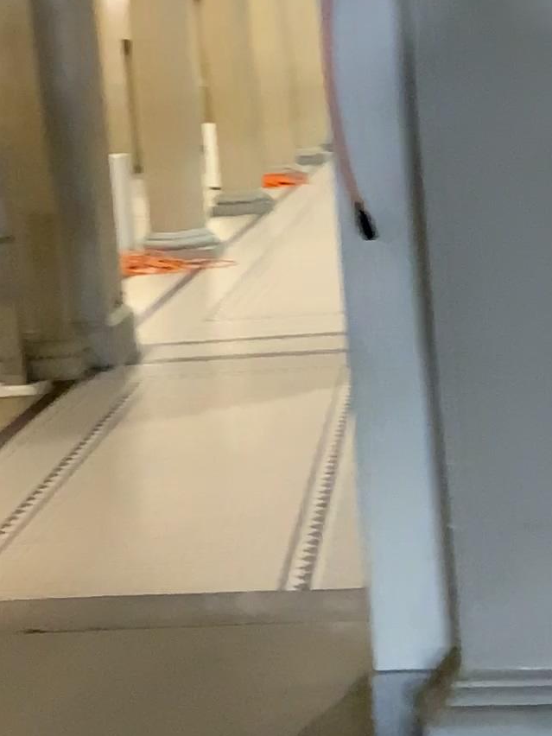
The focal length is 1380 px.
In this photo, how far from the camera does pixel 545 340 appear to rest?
2.81m

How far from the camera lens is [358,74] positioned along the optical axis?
2.87 meters

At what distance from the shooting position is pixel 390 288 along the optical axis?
2942mm

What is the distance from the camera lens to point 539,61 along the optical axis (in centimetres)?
269

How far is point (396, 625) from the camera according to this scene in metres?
3.14

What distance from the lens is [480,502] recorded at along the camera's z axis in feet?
9.52

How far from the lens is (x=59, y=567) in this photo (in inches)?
180

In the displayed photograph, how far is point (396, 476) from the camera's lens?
303 cm

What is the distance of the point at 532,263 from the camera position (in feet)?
9.11
